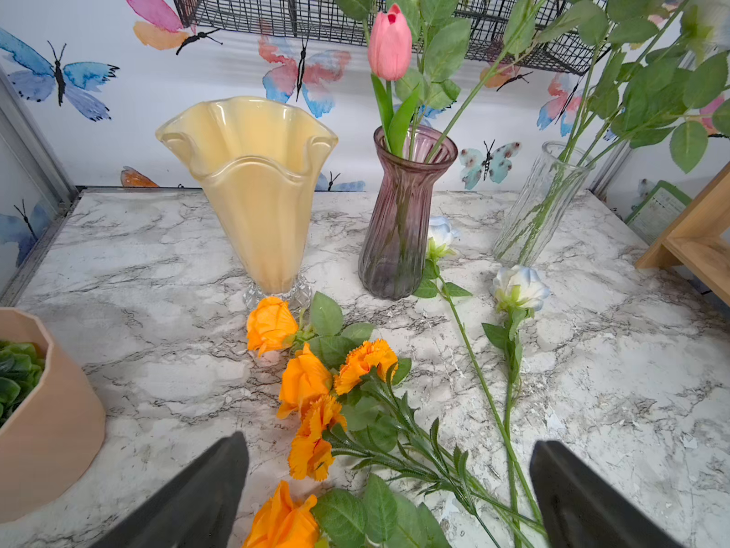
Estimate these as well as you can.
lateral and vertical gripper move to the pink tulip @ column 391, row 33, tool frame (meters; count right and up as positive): [0.003, 0.143]
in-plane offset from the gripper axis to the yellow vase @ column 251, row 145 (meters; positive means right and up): [-0.150, 0.058]
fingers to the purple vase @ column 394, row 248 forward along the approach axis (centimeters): 32.2
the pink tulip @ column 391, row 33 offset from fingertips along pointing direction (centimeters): 24.7
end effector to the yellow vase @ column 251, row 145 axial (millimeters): 301
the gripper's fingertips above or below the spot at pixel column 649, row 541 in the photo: above
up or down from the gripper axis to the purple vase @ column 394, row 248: down
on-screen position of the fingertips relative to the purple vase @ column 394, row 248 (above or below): below
